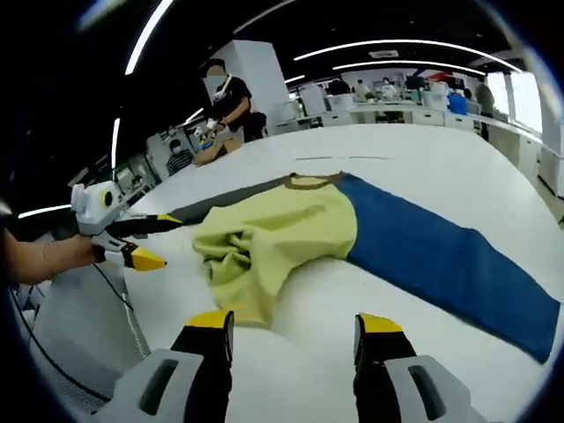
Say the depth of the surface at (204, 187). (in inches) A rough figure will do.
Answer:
I'd say 25 inches.
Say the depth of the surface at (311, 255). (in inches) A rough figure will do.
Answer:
I'd say 8 inches.
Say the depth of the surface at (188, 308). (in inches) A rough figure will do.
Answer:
I'd say 8 inches.
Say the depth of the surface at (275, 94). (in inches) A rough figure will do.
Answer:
I'd say 106 inches.
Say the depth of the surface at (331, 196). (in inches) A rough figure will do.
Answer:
I'd say 12 inches.
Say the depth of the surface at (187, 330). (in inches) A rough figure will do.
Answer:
I'd say 3 inches.
